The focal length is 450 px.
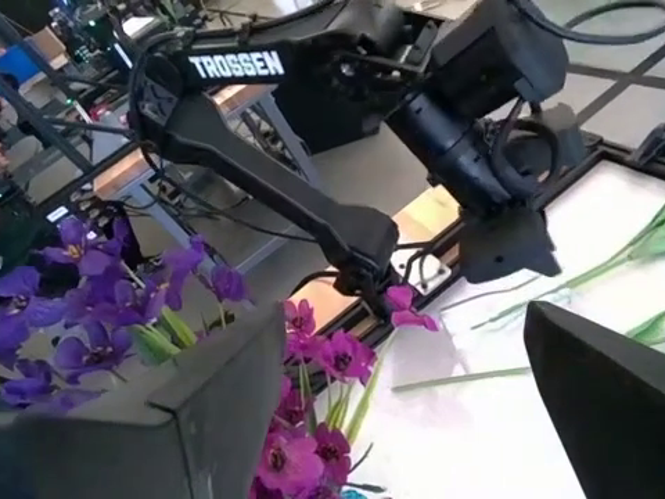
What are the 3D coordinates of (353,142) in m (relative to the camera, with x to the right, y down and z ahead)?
(0.136, -0.652, 2.722)

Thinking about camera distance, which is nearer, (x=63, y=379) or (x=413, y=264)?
(x=63, y=379)

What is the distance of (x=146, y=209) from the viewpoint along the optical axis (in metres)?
1.809

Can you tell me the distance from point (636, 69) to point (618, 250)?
1.997 metres

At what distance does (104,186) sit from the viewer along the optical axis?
1.734 metres

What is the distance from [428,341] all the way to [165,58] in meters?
0.423

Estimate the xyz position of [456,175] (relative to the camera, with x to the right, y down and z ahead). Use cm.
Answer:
(9.4, -5.6, 33.3)

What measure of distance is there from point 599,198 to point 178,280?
0.556m

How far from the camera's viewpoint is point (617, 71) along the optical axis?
2.033 m

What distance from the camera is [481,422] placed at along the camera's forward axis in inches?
18.41

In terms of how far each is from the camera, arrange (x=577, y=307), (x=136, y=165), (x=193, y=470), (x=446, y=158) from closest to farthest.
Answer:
(x=193, y=470) → (x=446, y=158) → (x=577, y=307) → (x=136, y=165)

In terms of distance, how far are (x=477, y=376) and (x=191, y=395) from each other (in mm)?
494

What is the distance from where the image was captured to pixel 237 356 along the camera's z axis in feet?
0.247

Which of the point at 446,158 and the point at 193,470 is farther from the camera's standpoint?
the point at 446,158

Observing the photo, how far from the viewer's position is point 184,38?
1.275 feet

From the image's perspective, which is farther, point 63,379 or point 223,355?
point 63,379

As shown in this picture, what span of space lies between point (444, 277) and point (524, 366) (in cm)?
15.8

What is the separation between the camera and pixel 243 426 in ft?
0.258

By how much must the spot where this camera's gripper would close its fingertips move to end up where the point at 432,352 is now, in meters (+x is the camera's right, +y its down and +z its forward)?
(0.107, 0.110, 0.444)

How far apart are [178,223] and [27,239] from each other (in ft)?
1.842

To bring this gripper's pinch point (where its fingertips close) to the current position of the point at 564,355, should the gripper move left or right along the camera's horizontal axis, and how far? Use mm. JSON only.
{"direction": "right", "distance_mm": 28}

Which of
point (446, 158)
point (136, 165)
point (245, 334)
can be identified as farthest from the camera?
point (136, 165)

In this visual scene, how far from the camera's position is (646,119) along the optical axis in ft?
5.774

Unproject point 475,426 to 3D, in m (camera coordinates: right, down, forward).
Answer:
(0.153, 0.187, 0.467)

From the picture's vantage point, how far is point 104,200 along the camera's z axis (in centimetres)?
185.7

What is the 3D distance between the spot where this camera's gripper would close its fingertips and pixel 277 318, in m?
0.032

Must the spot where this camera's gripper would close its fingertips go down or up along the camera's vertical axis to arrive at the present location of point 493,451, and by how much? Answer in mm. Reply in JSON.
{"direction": "down", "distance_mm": 186}
